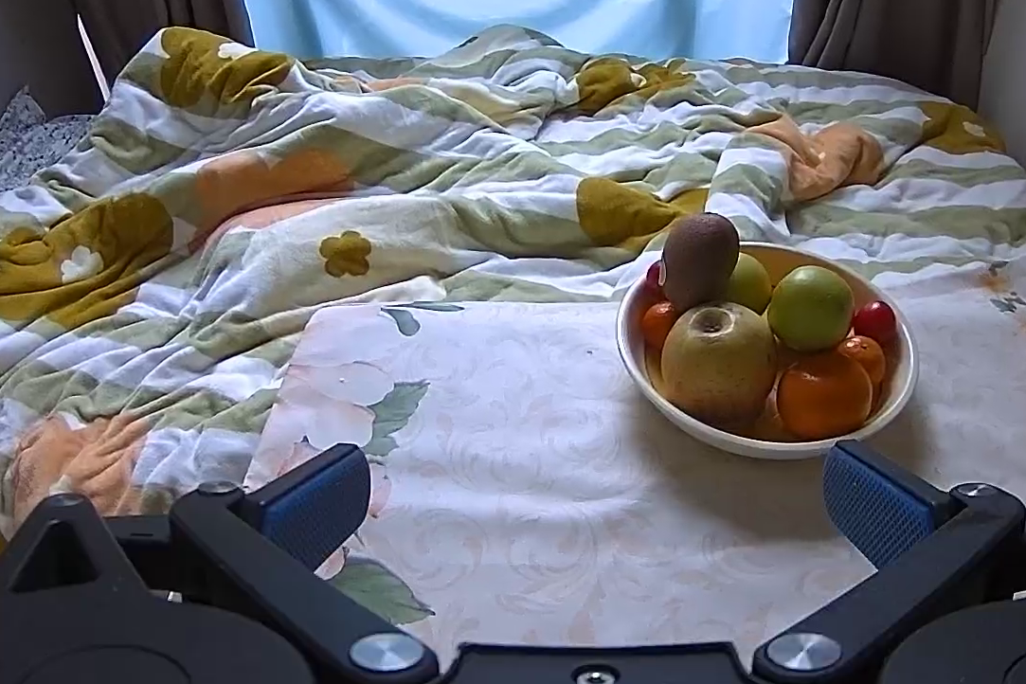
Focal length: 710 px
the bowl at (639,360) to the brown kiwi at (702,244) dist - 8 cm
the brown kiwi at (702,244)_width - 4 cm
